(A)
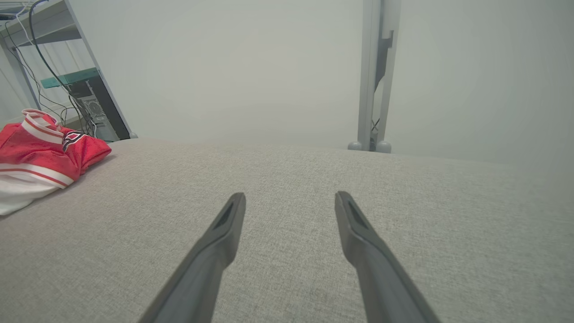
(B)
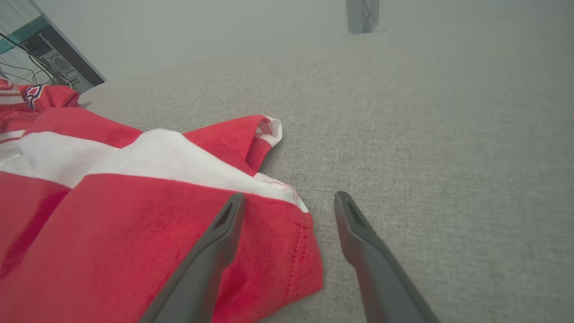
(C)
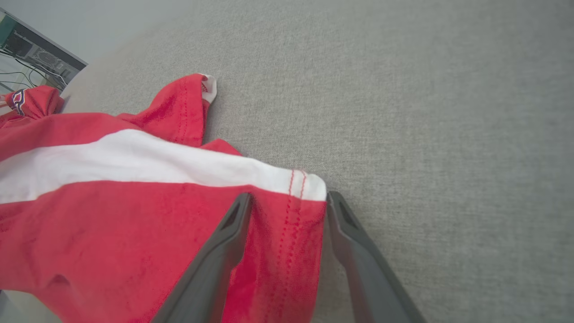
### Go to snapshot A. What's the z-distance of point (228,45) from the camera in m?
0.600 m

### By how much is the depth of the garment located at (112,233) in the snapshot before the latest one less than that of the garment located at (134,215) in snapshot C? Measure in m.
0.040 m

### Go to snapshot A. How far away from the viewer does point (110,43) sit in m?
0.725 m

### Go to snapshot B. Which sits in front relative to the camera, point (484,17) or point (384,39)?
point (384,39)

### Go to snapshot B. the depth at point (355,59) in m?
0.217 m

